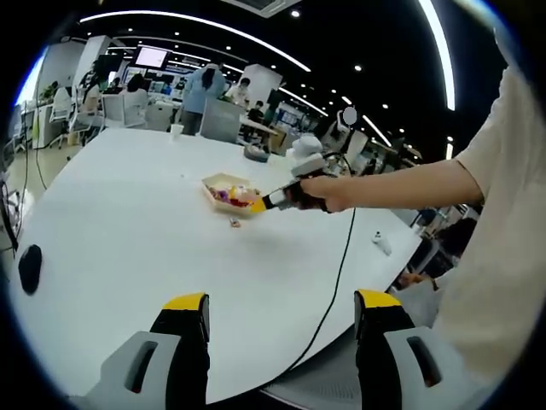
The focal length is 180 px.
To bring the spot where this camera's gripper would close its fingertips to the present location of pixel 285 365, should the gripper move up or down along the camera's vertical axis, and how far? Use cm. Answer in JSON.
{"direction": "down", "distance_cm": 18.9}

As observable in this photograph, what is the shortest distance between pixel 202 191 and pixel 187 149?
1.326ft

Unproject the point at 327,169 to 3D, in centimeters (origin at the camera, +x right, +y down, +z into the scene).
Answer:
(9.5, -7.9, 33.5)

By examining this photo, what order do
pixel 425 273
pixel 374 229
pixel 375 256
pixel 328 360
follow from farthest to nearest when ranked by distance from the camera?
1. pixel 425 273
2. pixel 374 229
3. pixel 375 256
4. pixel 328 360

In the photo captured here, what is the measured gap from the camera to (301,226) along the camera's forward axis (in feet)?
1.942

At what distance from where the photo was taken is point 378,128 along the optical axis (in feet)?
15.553

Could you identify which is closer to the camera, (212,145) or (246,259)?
(246,259)

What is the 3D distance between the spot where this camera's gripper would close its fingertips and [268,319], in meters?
0.202

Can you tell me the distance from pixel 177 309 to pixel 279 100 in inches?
170.35

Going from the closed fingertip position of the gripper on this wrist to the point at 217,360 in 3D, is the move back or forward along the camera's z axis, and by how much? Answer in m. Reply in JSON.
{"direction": "forward", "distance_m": 0.052}

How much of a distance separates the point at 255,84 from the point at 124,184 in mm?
5817

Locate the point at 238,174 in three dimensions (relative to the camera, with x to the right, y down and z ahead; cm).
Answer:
(-16.8, -15.0, 74.1)

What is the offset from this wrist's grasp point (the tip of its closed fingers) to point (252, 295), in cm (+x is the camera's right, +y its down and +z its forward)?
(-4.5, 10.4, 17.8)

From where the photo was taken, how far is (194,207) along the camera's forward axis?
0.438 m

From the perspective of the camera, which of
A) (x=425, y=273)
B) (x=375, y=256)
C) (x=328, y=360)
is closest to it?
(x=328, y=360)

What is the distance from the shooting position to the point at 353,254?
574 mm

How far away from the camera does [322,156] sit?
0.333 metres

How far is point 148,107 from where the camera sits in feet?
5.551

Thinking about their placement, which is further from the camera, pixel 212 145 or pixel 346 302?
pixel 212 145

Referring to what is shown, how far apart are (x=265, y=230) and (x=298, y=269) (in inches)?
5.63

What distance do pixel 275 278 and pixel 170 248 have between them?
0.223 metres

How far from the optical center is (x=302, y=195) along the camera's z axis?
340mm

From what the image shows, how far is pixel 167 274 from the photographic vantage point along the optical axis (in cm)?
25.6

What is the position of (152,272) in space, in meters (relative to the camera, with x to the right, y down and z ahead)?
(-0.215, 0.107, 0.240)

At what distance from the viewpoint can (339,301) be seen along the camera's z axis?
370 mm

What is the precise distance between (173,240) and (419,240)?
1.766 m
